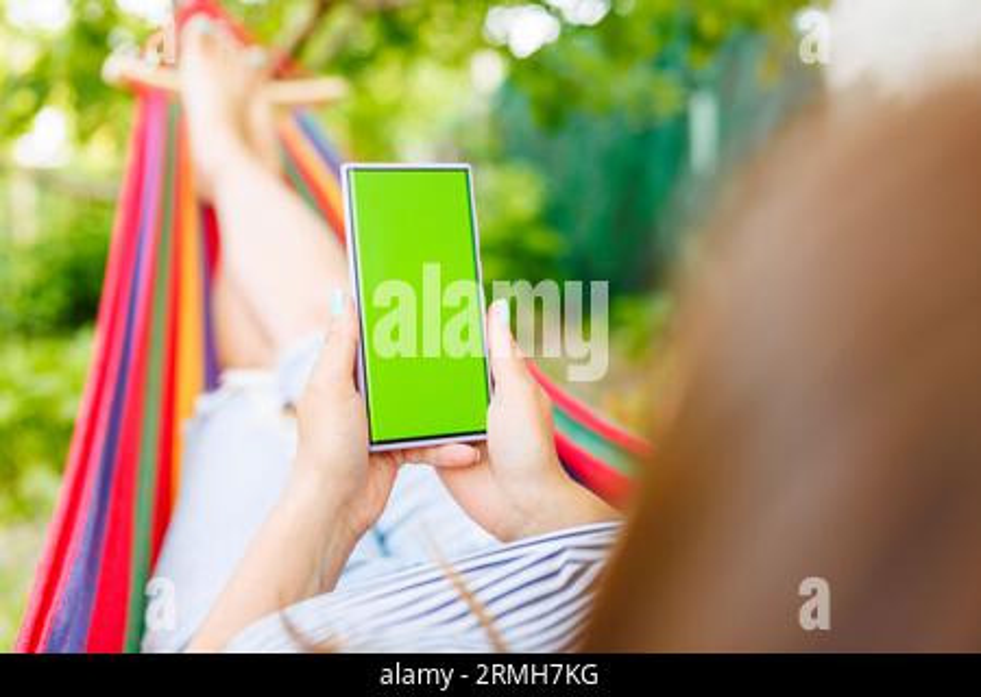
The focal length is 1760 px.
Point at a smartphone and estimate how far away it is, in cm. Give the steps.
Position in the image: (417, 301)
Edge pixels: (406, 164), (430, 443)
Size in pixels = sqrt((430 - 406)^2 + (443 - 164)^2) = 280 px
Physical size: about 15.3 cm
Distance = focal length * physical size / size in pixels = 1760 * 15.3 / 280 = 96.2 cm
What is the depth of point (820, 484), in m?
0.710
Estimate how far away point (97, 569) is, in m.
1.199
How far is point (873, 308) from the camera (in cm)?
69.7
